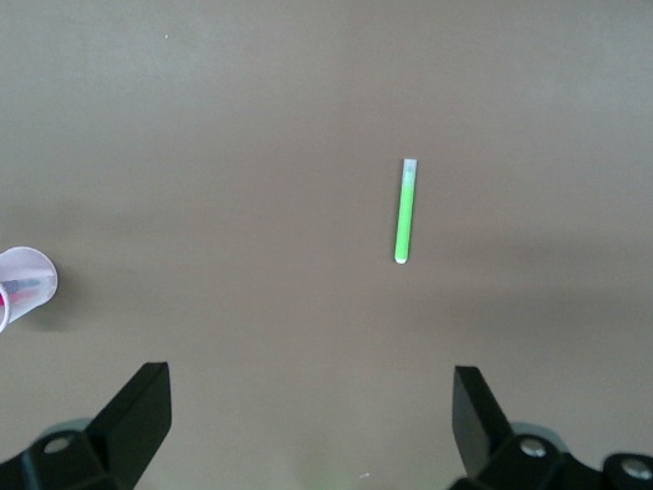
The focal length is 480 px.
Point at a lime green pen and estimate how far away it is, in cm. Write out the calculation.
Pixel: (403, 209)
Edges: (400, 263), (411, 159)
Size in the image = sqrt((411 - 400)^2 + (263 - 159)^2) = 105 px
Physical size ≈ 13.0 cm
Distance = focal length * physical size / size in the image = 480 * 13.0 / 105 = 59.4 cm
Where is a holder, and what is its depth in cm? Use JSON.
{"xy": [0, 292], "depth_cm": 55.3}
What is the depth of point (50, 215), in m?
0.608
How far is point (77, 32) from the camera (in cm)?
56.8
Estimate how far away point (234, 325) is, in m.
0.631
